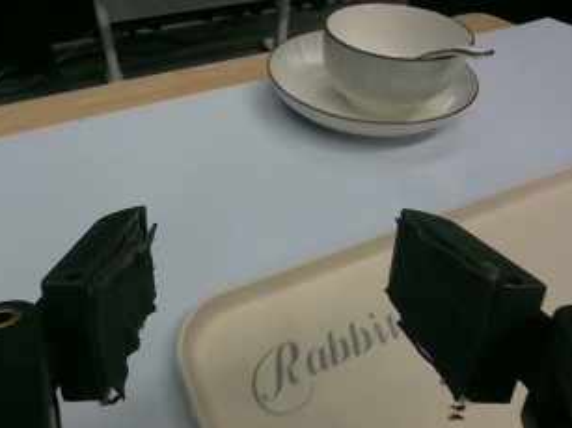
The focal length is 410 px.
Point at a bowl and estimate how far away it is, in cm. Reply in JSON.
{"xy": [381, 34], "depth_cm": 36.4}
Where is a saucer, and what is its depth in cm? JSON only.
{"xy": [317, 93], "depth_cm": 37.7}
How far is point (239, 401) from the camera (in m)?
0.187
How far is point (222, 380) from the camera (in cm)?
19.4
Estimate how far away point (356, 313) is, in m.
0.219
